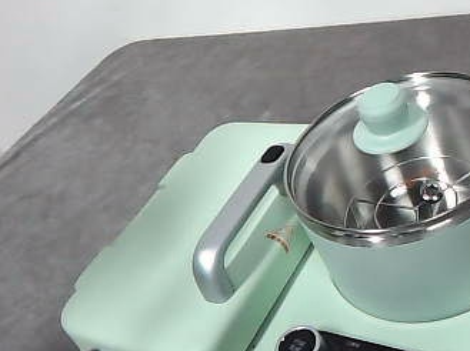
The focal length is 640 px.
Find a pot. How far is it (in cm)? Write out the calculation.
Location: (417, 203)
Edges: (377, 85), (462, 311)
Size in pixels = sqrt((462 - 377)^2 + (311 - 85)^2) = 241 px
True size ≈ 15.5 cm
Distance = focal length * true size / size in pixels = 640 * 15.5 / 241 = 41.2 cm
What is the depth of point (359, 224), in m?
0.440
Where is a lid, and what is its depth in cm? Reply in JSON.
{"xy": [412, 153], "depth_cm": 41.6}
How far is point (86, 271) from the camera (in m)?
0.536
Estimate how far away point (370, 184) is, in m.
0.438
